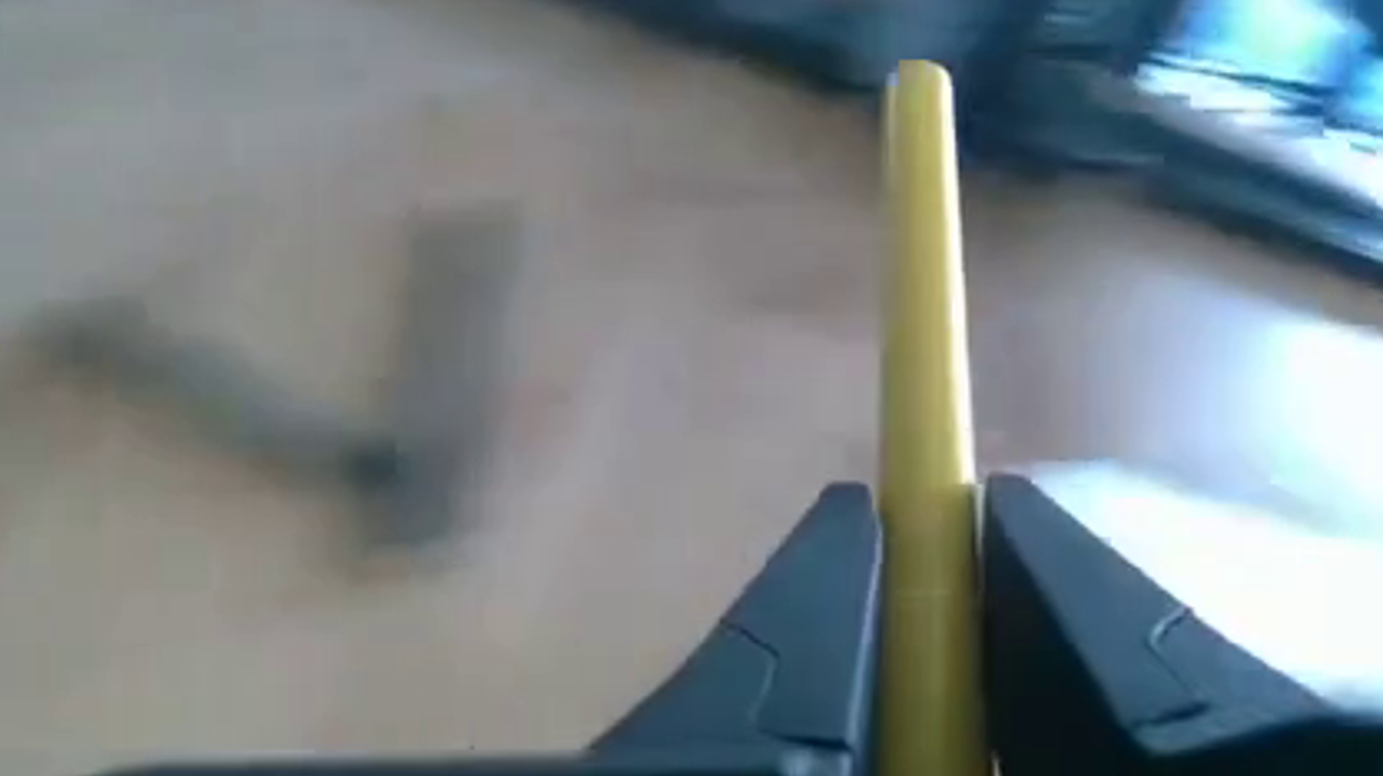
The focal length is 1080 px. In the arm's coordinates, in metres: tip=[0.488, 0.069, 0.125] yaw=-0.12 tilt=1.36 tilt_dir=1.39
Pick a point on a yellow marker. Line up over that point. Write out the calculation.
Yellow marker: pixel (923, 373)
Going straight down, the gripper lands at: (906, 528)
Offset right in the picture ≈ -0.002 m
Offset up in the picture ≈ 0.009 m
Picture right, in the arm's axes = (cos(yaw), sin(yaw)) = (cos(-0.12), sin(-0.12)) = (0.993, -0.120)
Picture up, in the arm's axes = (-sin(yaw), cos(yaw)) = (0.120, 0.993)
Move = offset right * picture right + offset up * picture up = -0.002 * (0.993, -0.120) + 0.009 * (0.120, 0.993) = (-0.001, 0.009) m
New position = tip + move = (0.488, 0.069) + (-0.001, 0.009) = (0.487, 0.078) m
Length of the move = sqrt((-0.001)^2 + 0.009^2) = 0.009 m
Lined up before moving (within 0.02 m)? 0.009 < 0.02, so yes
